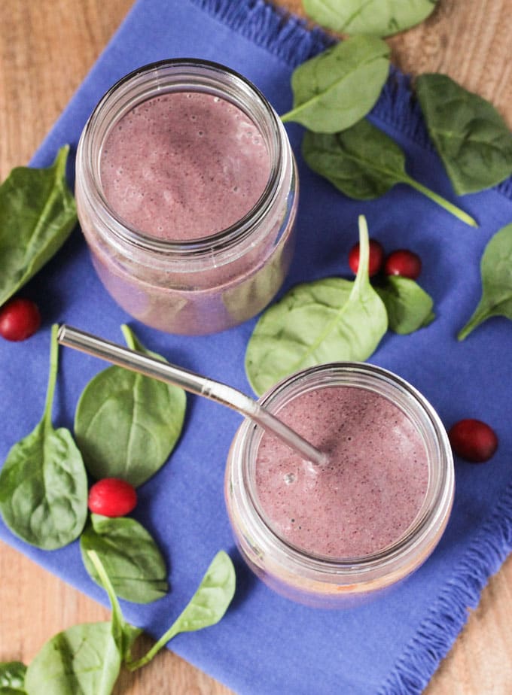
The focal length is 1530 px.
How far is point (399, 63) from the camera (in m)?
0.67
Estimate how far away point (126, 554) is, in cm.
63.7
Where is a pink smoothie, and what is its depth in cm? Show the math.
Position in the image: (349, 478)
Opposite edges: (294, 544), (394, 405)
Span in the image = sqrt((394 - 294)^2 + (544 - 405)^2) = 171 px
Actual span: about 6.5 cm
Distance from the camera = focal length * actual span / span in the image = 1530 * 6.5 / 171 = 58.2 cm
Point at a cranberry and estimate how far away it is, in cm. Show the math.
Position in the image: (473, 440)
Opposite edges: (450, 429), (495, 450)
Span in the image = sqrt((495 - 450)^2 + (450 - 429)^2) = 50 px
Actual span: about 2.1 cm
Distance from the camera = focal length * actual span / span in the image = 1530 * 2.1 / 50 = 64.3 cm
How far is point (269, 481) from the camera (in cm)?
58.1
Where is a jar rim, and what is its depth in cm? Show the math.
Position in the image: (412, 532)
Opposite edges: (348, 362), (358, 580)
Span in the image = sqrt((358 - 348)^2 + (580 - 362)^2) = 218 px
Actual span: about 8.0 cm
Distance from the camera = focal length * actual span / span in the image = 1530 * 8.0 / 218 = 56.1 cm
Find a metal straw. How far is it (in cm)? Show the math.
Position in the image: (188, 385)
Opposite edges: (59, 326), (324, 455)
Span in the image = sqrt((324 - 59)^2 + (455 - 326)^2) = 295 px
Actual span: about 10.0 cm
Distance from the camera = focal length * actual span / span in the image = 1530 * 10.0 / 295 = 51.9 cm
